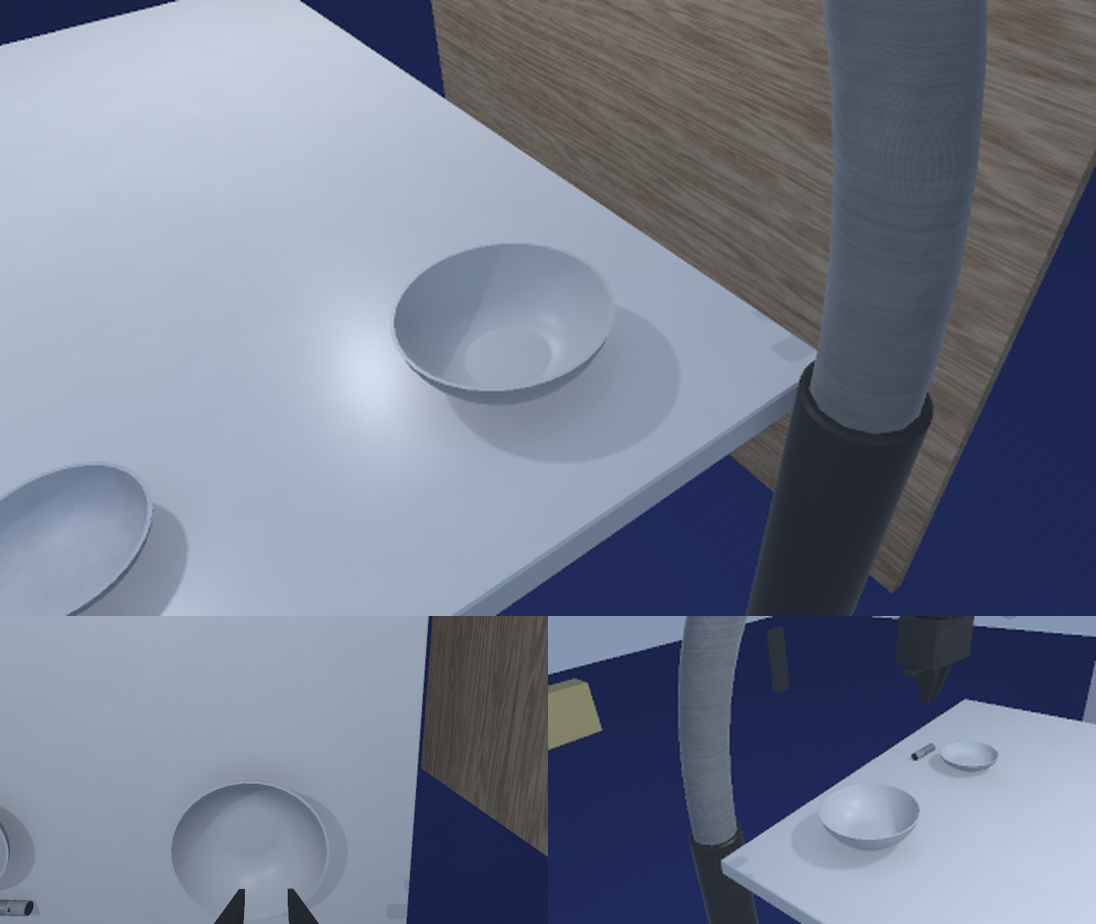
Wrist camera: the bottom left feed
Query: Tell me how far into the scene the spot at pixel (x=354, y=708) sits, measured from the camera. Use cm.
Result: 38.3cm
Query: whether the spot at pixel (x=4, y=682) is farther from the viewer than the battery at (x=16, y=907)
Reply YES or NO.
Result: NO
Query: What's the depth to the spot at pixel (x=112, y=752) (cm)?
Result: 38.8cm
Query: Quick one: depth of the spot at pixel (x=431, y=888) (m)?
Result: 1.270m
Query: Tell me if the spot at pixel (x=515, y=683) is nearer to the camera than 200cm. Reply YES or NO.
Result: YES
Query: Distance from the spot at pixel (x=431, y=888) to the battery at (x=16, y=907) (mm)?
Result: 1240mm
